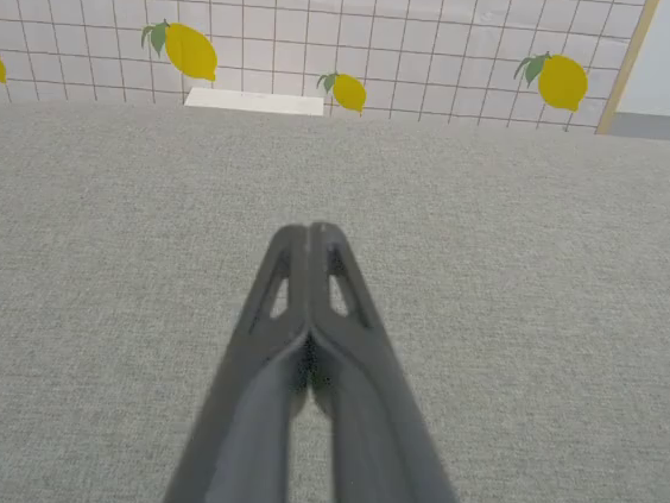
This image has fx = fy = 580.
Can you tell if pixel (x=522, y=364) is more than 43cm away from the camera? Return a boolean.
false
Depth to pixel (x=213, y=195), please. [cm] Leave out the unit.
33.6
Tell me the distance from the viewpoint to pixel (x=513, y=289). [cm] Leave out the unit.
29.2
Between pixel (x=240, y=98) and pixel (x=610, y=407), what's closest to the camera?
pixel (x=610, y=407)
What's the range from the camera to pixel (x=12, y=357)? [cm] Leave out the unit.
23.7
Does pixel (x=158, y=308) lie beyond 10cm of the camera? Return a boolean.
true
